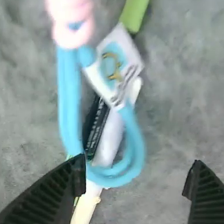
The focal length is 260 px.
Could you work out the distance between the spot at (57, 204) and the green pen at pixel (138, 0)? My estimate is 97 mm.
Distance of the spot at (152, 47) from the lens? Roughly 136 mm.
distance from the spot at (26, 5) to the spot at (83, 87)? About 48 mm apart.
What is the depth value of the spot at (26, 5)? That's 128 mm.
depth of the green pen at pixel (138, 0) Looks like 126 mm.
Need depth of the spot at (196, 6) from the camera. 129 mm, roughly.
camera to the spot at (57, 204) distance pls I'd estimate 95 mm.
